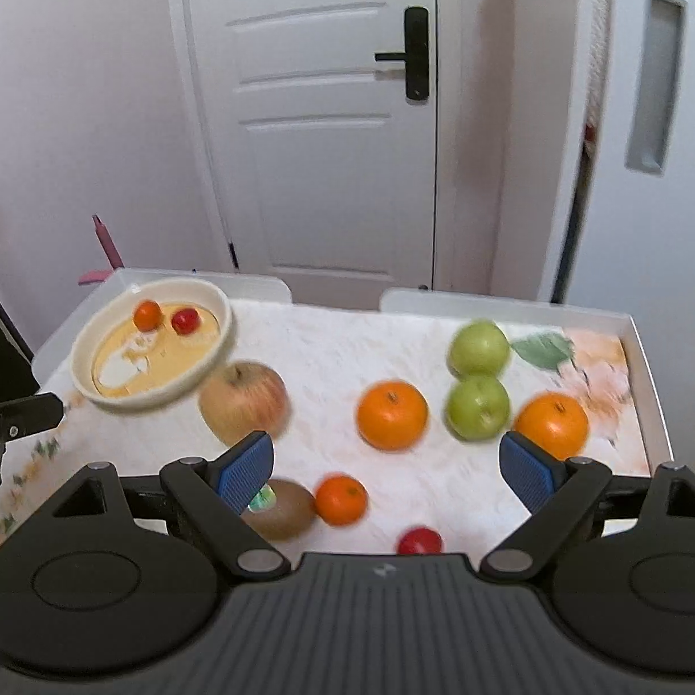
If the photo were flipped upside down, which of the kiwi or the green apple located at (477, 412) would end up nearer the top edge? the kiwi
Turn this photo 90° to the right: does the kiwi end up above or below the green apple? above
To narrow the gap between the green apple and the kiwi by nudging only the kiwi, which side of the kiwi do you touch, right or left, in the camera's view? left
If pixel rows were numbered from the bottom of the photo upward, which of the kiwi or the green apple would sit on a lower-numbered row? the kiwi
